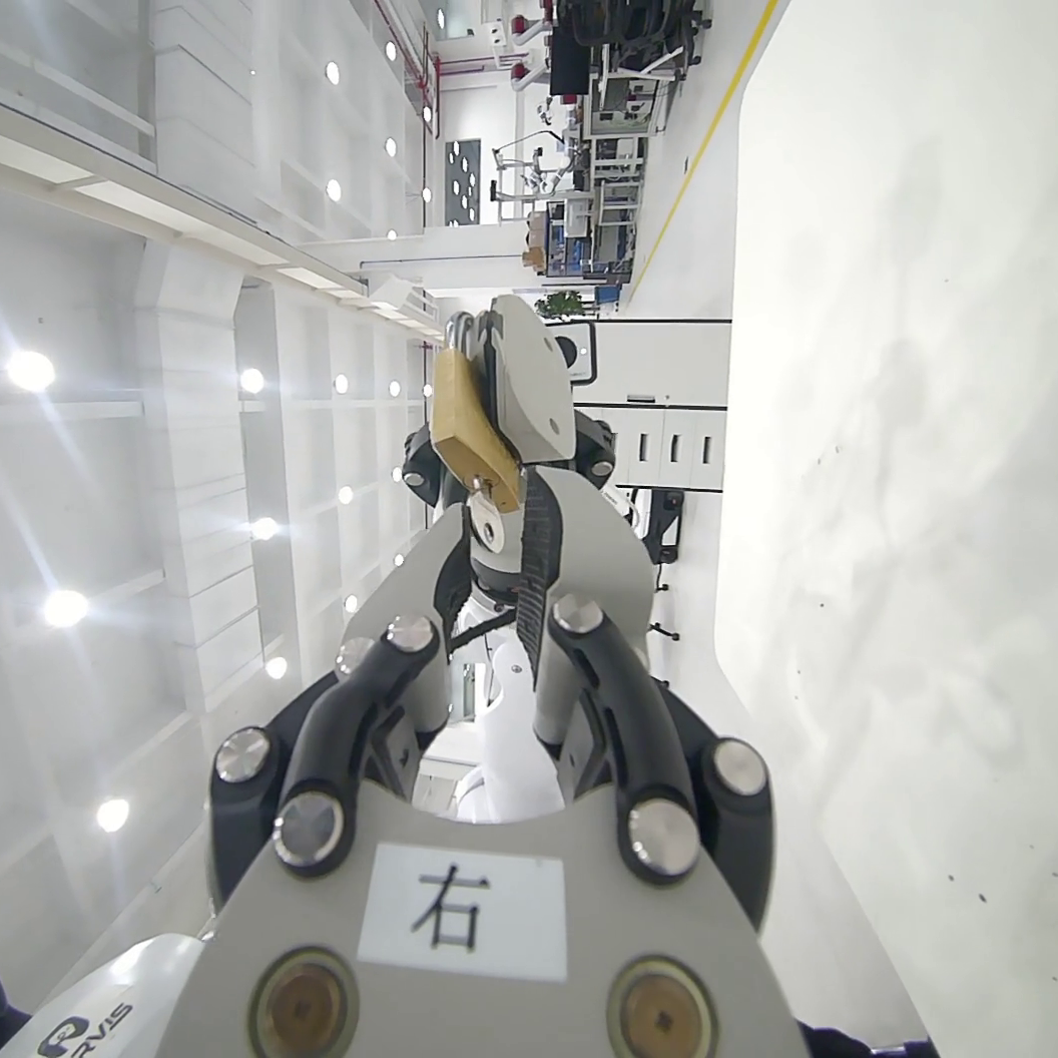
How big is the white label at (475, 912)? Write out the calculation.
Physical span ≈ 2.7 cm
Endpoints: (367, 903), (565, 921)
Span in pixels = sqrt((565 - 367)^2 + (921 - 903)^2) = 199 px
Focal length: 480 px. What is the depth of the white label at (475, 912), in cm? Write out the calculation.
Depth = focal length * physical span / span in pixels = 480 * 2.7 / 199 = 6.5 cm
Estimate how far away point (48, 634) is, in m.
3.154
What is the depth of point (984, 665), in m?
0.210
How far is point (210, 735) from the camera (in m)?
4.515
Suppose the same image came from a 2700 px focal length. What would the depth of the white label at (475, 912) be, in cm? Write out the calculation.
Depth = focal length * physical span / span in pixels = 2700 * 2.7 / 199 = 36.6 cm
